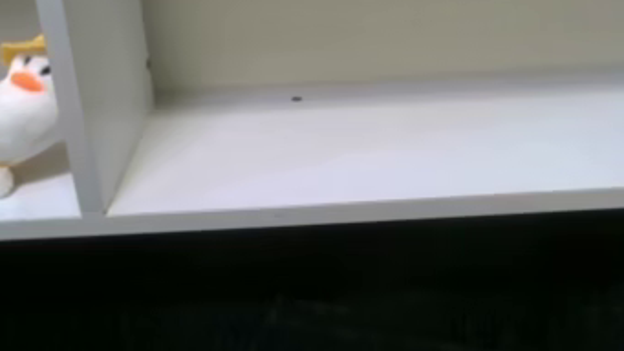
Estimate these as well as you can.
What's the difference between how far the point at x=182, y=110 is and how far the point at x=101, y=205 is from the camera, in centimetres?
Something like 13.3 cm.
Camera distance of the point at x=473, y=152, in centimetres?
Approximately 37.1 cm.
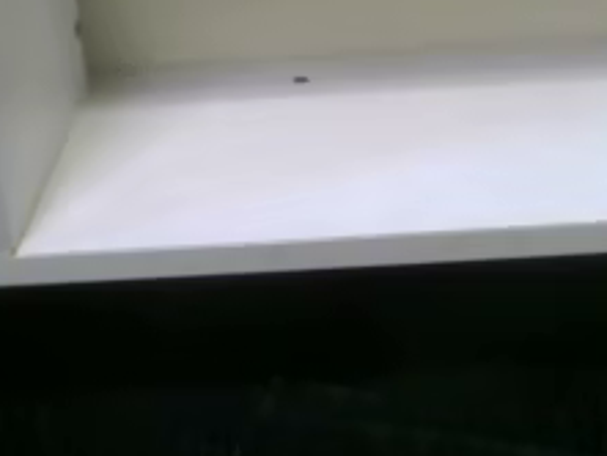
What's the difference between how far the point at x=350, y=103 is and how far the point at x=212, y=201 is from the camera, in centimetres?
Something like 8.3 cm.
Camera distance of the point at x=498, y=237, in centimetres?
Approximately 32.3 cm.
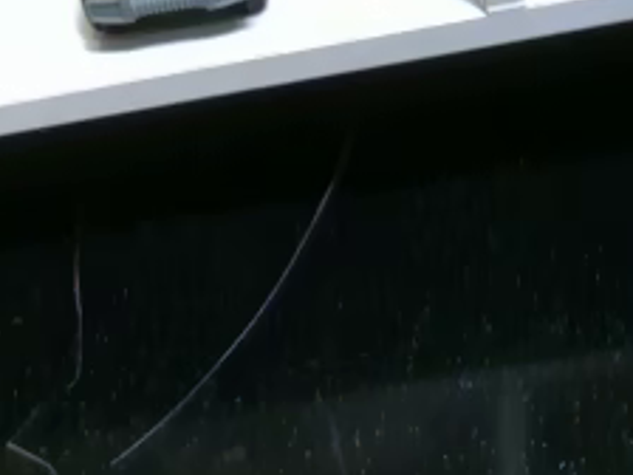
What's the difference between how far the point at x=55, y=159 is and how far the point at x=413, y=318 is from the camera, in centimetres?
Something like 10.7 cm.
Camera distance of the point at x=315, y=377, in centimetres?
Approximately 30.7 cm.
